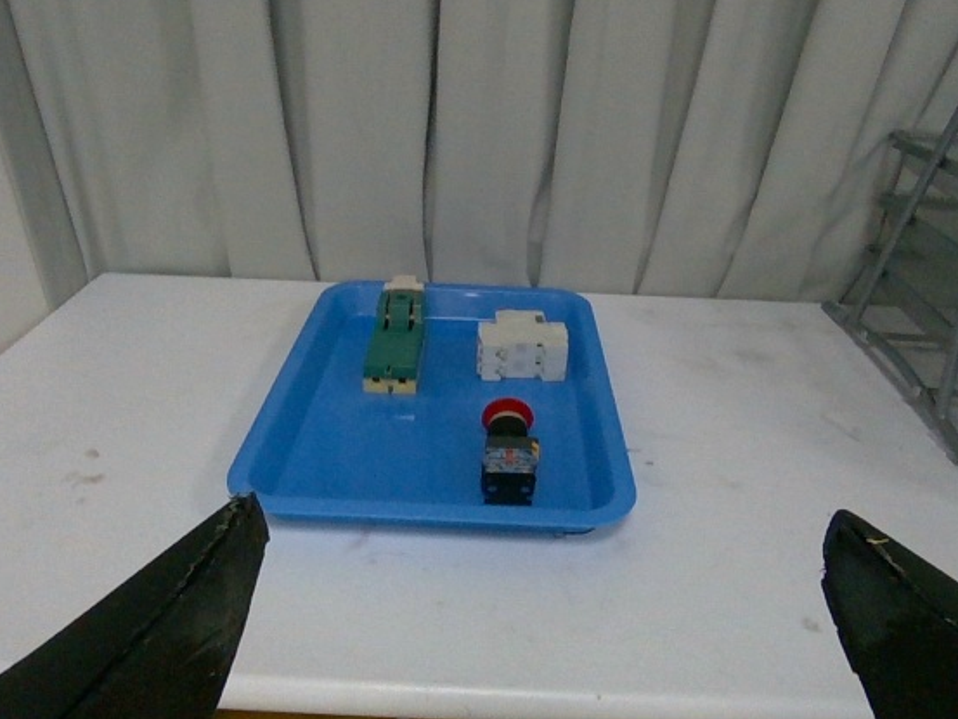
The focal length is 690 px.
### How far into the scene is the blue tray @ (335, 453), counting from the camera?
Approx. 51.5 cm

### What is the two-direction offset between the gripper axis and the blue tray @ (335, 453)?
Left: 10.9 cm and down: 24.9 cm

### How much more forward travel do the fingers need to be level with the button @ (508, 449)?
Approx. 30.2 cm

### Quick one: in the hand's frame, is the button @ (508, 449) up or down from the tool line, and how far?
Down: 22.2 cm

